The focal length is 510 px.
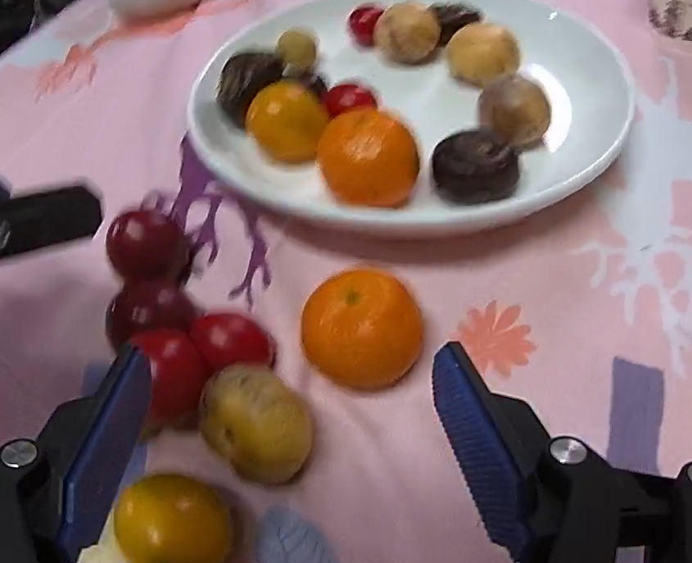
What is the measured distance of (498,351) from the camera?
0.185 meters

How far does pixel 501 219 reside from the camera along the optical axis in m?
0.187

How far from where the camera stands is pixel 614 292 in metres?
0.191

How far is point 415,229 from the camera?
0.628 ft

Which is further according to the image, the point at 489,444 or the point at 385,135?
the point at 385,135

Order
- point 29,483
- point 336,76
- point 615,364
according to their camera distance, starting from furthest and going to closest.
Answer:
point 336,76 → point 615,364 → point 29,483

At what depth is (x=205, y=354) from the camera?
173 mm

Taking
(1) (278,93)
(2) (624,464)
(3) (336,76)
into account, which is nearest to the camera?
(2) (624,464)

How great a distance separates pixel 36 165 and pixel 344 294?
0.268 m

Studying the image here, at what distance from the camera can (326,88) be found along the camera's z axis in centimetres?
27.2

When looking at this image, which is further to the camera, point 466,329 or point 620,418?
point 466,329

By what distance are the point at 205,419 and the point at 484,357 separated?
103 millimetres

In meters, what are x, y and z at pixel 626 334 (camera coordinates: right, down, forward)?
(0.112, 0.024, 0.179)

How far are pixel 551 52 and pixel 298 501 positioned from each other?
0.291 meters

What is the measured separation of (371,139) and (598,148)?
0.359ft

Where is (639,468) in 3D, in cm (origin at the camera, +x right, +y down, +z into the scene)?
(10.5, 6.8, 14.8)

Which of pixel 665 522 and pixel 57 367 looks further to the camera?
pixel 57 367

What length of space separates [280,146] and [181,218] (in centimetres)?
6.4

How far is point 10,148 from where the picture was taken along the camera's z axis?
0.323 meters

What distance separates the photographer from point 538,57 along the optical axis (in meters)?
0.284

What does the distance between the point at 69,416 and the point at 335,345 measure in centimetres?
9.7

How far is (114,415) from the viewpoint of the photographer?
0.090 metres

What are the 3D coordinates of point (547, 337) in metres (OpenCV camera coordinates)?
(0.079, 0.023, 0.185)
